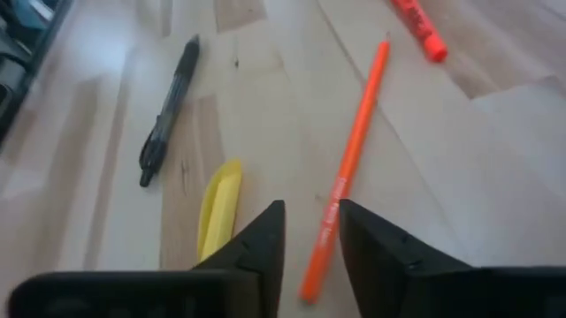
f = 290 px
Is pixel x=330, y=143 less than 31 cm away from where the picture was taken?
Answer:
yes
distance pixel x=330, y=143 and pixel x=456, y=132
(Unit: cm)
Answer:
approx. 6 cm
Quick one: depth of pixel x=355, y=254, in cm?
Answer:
approx. 9 cm
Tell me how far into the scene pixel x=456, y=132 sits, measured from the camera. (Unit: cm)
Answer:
approx. 14 cm
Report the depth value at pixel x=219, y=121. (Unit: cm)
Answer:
approx. 19 cm
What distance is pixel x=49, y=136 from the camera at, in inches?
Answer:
approx. 9 in
